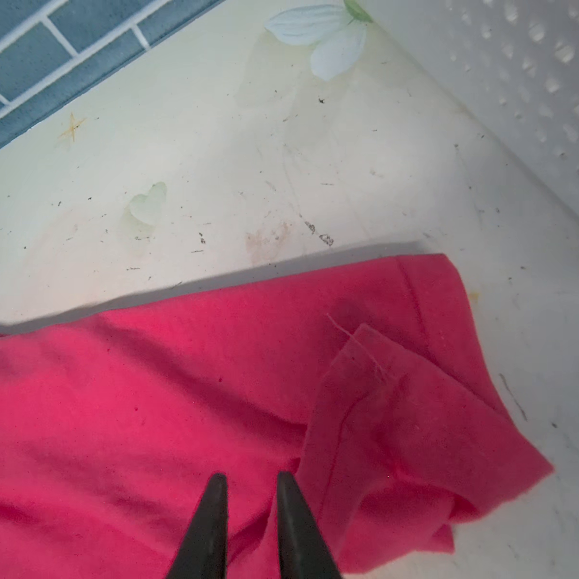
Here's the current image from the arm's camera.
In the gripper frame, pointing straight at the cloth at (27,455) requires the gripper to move down.
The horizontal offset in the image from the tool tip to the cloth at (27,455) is 5.1 inches to the left.
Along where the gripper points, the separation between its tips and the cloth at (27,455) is 2.9 inches.
